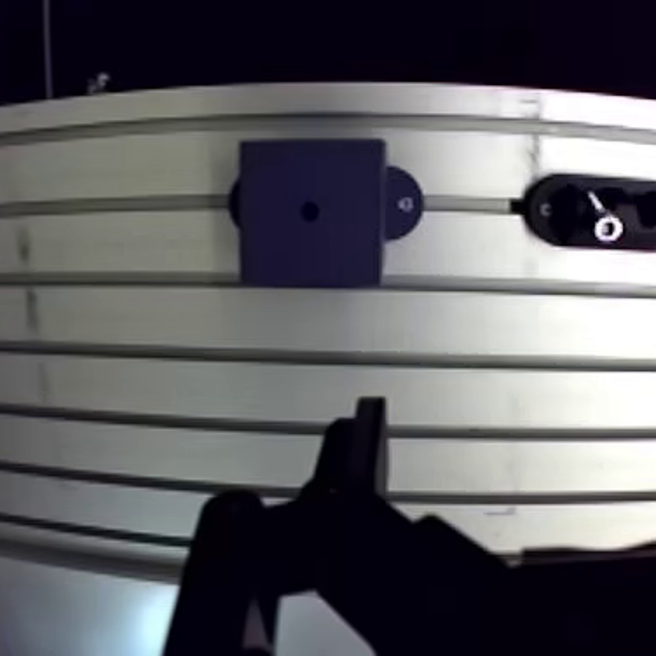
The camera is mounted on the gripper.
the dark blue block @ column 311, row 180 distance to camera: 13 inches.
the dark blue block @ column 311, row 180 est. width: 3 inches.
